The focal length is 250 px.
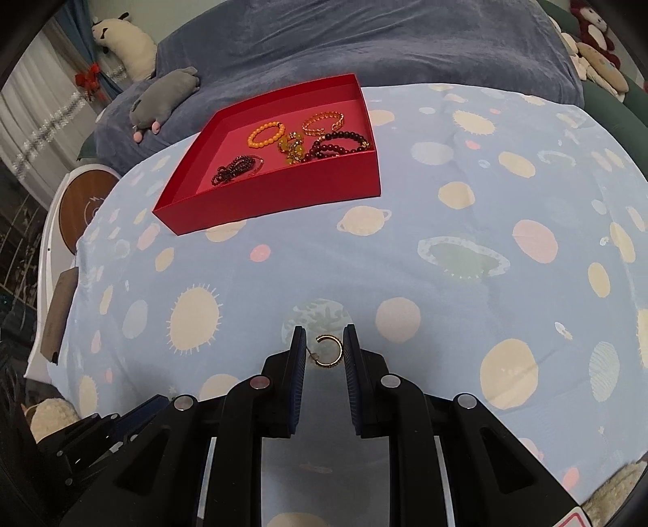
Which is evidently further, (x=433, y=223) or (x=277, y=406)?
(x=433, y=223)

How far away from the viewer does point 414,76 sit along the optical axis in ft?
1.93

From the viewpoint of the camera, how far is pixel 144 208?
1.117ft

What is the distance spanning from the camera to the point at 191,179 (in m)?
0.29

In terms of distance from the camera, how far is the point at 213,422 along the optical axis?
0.06 m

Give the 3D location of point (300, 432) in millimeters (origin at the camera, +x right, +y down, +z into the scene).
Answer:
(-16, 102, 138)

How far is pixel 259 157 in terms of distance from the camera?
0.974 ft

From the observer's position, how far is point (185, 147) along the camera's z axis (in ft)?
1.39

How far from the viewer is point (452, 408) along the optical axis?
0.06 meters

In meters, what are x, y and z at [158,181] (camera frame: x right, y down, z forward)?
(-0.316, -0.174, 0.378)

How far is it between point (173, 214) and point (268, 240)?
118 mm

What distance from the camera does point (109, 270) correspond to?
28.9cm

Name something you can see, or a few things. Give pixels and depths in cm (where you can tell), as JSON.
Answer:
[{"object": "red box", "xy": [284, 191], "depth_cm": 21.0}, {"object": "gold chain bracelet", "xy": [324, 123]}, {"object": "sheet", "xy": [446, 284], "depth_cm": 16.2}, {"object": "grey plush toy", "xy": [166, 97], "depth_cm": 77.3}, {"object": "gold hoop earring", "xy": [330, 351]}, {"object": "orange bead bracelet", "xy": [266, 135]}]

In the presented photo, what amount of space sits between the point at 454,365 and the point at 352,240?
0.396 feet

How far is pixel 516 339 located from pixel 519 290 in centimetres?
3.7

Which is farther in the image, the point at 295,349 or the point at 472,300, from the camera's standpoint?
the point at 472,300

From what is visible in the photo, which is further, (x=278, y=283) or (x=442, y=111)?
(x=442, y=111)
